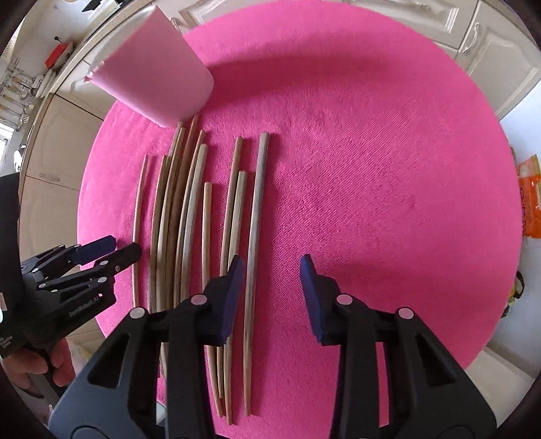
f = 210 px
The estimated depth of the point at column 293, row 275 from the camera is 135 mm.
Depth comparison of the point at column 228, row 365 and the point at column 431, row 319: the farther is the point at column 228, row 365.
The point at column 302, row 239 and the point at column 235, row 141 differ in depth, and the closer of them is the point at column 302, row 239.
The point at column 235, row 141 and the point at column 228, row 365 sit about 183 mm from each other.
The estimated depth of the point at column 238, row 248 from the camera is 145 mm.
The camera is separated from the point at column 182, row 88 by 148 mm.
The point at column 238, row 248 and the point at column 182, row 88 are 143 mm apart.
